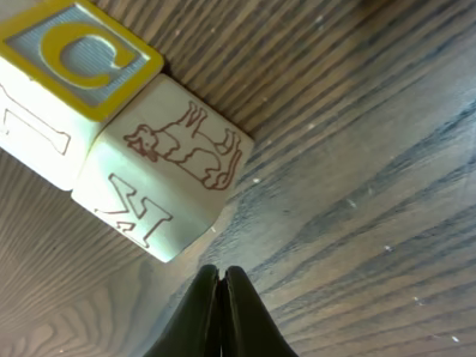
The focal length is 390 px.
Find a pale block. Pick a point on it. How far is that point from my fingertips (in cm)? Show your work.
Where the fingertips would meet: pixel (218, 287), depth ~ 9.5 cm
Pale block: pixel (64, 66), depth ~ 8.2 cm
Ahead = object depth - fingertip depth = 8.2 - 9.5 = -1.3 cm
Right of the fingertips ~ -3.3 cm
Down from the fingertips ~ -5.1 cm
Distance = sqrt(ahead**2 + right**2 + down**2) = sqrt((-1.3)**2 + (-3.3)**2 + (-5.1)**2) = 6.2 cm
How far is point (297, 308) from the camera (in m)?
0.15
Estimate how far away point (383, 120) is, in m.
0.09
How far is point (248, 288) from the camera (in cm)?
7.9
